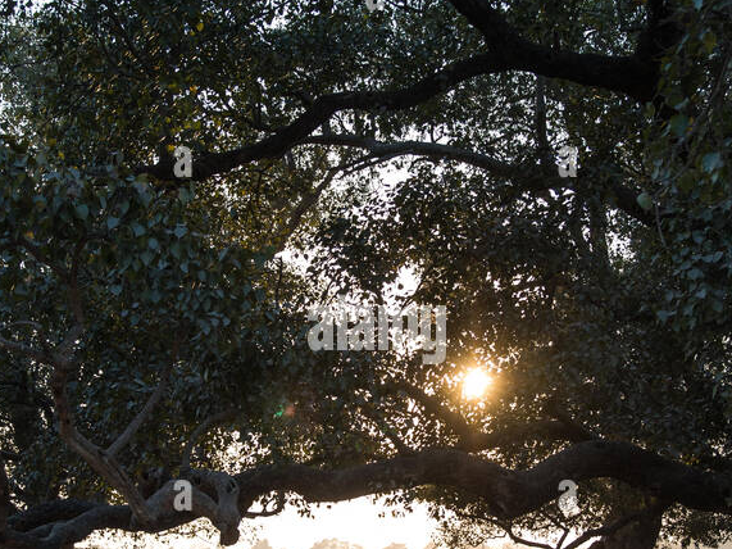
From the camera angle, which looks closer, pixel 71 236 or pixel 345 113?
pixel 71 236

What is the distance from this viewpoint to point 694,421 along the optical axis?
15.2 meters

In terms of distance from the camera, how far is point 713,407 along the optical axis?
15309 millimetres

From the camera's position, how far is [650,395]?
49.5 feet

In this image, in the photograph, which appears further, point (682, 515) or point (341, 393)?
point (682, 515)

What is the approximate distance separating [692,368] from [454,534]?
755 inches

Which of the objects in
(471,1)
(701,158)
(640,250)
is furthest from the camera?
(640,250)

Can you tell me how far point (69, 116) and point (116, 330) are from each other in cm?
260

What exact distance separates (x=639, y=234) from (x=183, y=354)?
688cm

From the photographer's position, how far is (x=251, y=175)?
1548 centimetres

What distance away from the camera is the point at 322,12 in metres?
14.1

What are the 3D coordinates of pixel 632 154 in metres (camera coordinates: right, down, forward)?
(3.40, -1.51, 14.56)

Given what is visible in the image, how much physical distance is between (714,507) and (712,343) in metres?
5.12

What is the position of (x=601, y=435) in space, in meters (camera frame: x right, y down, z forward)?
(3.45, 2.36, 16.31)

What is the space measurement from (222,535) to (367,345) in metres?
3.49

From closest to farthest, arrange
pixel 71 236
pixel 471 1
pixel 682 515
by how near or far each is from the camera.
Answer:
pixel 71 236
pixel 471 1
pixel 682 515

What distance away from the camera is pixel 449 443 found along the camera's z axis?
55.9 feet

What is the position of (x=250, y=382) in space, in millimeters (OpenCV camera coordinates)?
(-1371, 1293, 13350)

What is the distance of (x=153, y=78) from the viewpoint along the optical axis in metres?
13.4

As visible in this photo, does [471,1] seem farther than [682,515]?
No

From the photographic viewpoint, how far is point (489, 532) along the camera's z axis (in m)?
32.4

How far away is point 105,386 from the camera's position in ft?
42.8

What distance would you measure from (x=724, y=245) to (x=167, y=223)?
16.1 feet
